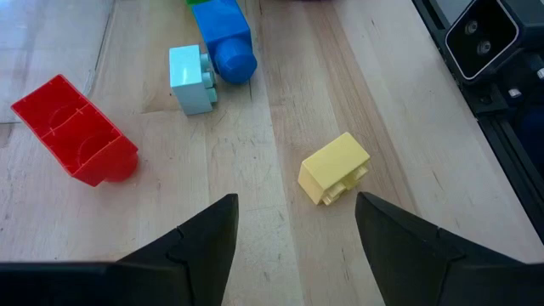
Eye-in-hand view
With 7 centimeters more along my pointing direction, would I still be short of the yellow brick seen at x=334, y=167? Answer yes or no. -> No
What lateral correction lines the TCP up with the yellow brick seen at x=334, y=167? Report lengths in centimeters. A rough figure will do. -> Right 2 centimeters
